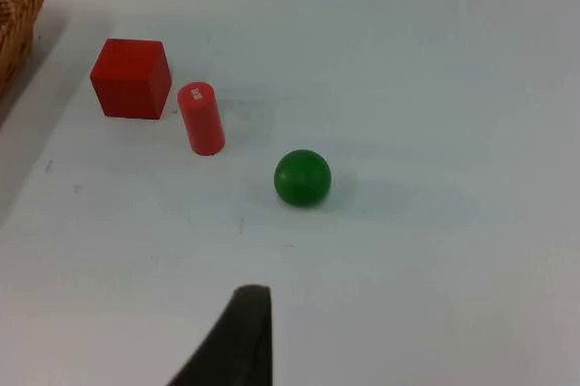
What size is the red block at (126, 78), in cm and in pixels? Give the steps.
Actual size ≈ 7.0 cm
Opposite edges: (90, 76), (170, 81)
Size in the image = √((170 − 90)² + (81 − 76)²) = 80 px
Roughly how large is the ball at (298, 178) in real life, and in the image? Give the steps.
Actual size ≈ 4.1 cm
Opposite edges: (274, 178), (331, 178)
Size in the image = 331 − 274 = 57 px
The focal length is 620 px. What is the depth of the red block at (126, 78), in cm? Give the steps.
Distance from the camera = focal length × actual size / size in the image = 620 × 7.0 / 80 = 54.2 cm
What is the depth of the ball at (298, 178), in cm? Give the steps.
Distance from the camera = focal length × actual size / size in the image = 620 × 4.1 / 57 = 44.6 cm
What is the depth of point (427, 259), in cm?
42.9
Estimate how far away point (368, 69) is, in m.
0.560
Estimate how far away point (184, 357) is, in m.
0.393
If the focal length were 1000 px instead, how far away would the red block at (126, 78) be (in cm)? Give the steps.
Distance from the camera = focal length × actual size / size in the image = 1000 × 7.0 / 80 = 87.5 cm
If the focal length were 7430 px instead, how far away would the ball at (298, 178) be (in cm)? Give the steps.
Distance from the camera = focal length × actual size / size in the image = 7430 × 4.1 / 57 = 534.4 cm
